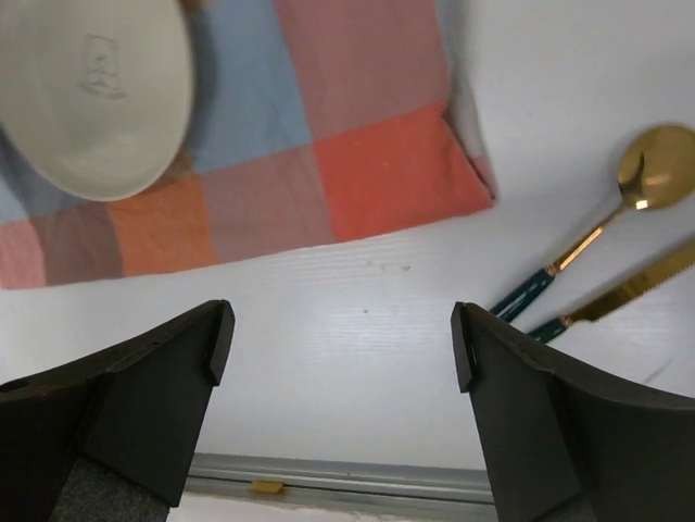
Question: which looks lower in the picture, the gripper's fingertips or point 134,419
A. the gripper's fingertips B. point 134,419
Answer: B. point 134,419

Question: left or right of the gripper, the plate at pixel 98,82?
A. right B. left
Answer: B. left

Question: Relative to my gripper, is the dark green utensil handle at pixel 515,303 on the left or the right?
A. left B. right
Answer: B. right

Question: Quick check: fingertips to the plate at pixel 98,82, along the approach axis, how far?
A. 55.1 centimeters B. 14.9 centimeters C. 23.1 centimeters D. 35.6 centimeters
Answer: C. 23.1 centimeters

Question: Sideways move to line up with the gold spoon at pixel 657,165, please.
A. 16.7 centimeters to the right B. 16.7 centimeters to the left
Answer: A. 16.7 centimeters to the right

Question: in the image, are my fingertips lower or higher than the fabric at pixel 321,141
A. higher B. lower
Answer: B. lower

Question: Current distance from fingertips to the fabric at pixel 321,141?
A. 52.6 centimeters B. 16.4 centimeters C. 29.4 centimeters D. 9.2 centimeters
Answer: B. 16.4 centimeters

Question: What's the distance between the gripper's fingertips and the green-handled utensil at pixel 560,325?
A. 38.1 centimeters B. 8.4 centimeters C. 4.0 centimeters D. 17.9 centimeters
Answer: D. 17.9 centimeters

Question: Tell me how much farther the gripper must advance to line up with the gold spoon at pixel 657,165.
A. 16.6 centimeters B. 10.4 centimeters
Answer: B. 10.4 centimeters

